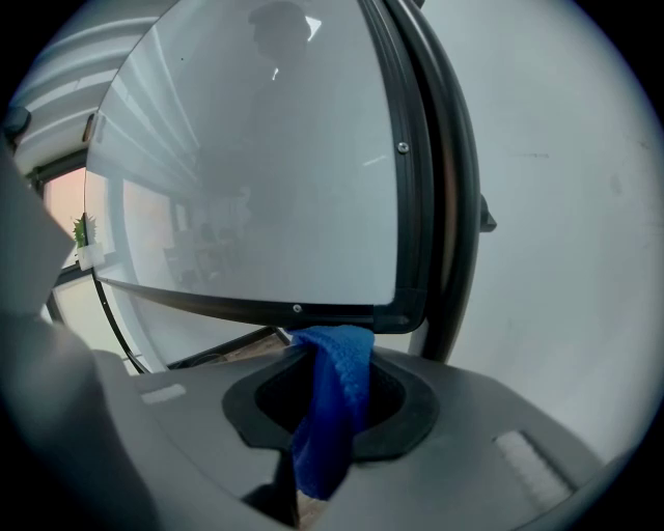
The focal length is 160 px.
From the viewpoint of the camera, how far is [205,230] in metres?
0.100

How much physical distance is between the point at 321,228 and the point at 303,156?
0.042 m

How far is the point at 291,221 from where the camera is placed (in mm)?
88

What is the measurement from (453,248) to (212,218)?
0.154 metres

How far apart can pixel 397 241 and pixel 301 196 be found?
0.058 m

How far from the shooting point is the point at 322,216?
0.084m

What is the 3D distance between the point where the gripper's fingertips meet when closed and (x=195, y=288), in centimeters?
12.3

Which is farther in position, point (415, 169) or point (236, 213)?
point (236, 213)

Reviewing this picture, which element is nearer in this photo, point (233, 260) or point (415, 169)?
point (415, 169)

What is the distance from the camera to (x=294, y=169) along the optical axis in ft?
0.259

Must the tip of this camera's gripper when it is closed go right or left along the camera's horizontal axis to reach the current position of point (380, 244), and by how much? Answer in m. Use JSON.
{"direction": "right", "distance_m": 0.033}

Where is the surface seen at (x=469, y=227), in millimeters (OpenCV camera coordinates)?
(66, -18, 60)

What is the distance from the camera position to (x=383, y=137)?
67mm

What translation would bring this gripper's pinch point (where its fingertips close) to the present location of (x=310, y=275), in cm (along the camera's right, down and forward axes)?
(-0.6, -4.6, -1.3)

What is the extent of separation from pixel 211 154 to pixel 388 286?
15.0cm

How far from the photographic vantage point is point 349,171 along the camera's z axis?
0.247 feet

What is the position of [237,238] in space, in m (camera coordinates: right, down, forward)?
(-0.066, -0.018, 0.097)

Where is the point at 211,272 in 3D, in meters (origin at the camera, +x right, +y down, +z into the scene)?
(-0.098, 0.007, 0.108)

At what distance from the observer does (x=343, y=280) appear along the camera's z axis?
0.298ft

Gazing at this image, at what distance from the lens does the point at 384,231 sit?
8.0 cm

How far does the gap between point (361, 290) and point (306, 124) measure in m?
0.101

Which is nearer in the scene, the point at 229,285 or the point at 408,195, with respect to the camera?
the point at 408,195

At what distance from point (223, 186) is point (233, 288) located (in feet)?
0.245

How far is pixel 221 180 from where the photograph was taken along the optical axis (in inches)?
3.40
